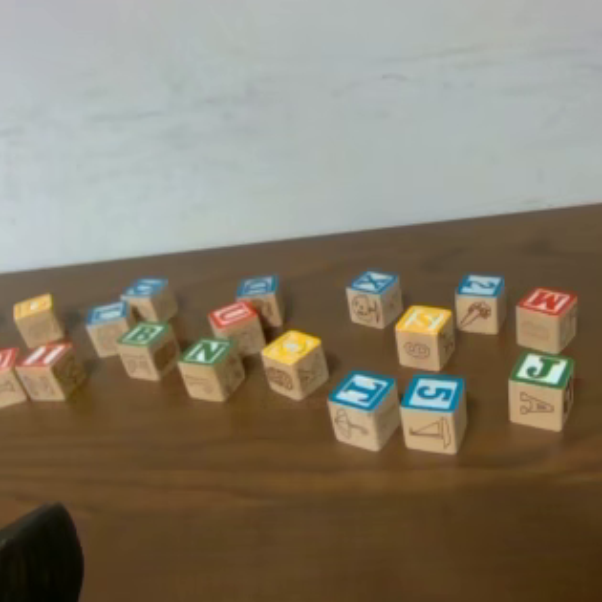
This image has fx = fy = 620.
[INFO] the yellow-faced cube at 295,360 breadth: 3.9 cm
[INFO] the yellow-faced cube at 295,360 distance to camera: 38.6 cm
